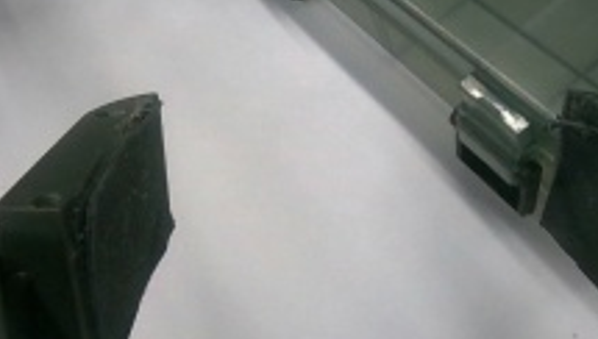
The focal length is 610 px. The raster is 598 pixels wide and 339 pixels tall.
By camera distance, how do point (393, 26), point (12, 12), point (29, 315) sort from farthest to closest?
point (12, 12) > point (393, 26) > point (29, 315)

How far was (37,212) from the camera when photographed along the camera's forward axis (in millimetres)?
70

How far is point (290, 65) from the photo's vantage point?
0.712ft

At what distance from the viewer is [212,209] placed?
20.2 cm

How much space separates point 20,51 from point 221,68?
11.0 centimetres

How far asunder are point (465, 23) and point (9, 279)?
0.378 feet

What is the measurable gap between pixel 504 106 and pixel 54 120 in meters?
0.184

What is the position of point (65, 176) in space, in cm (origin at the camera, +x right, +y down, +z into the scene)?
(-2.9, 0.1, 7.7)

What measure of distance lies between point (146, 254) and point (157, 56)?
0.163m

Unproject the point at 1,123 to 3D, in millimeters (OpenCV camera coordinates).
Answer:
(-127, -20, 260)

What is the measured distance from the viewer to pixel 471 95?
0.473 feet

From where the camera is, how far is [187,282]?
193 mm

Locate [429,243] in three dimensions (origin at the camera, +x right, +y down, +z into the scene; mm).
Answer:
(37, 21, 171)

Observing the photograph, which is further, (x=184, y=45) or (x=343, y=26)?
(x=184, y=45)

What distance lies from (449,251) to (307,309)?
0.143ft

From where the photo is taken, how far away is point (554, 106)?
0.420ft

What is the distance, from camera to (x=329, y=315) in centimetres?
17.2

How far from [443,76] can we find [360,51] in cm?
5.4

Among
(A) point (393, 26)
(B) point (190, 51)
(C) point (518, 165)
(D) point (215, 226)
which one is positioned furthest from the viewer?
(B) point (190, 51)

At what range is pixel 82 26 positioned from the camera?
0.885 feet

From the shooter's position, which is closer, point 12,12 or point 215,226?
point 215,226

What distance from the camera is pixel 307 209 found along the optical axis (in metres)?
0.190

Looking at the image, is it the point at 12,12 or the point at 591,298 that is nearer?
the point at 591,298
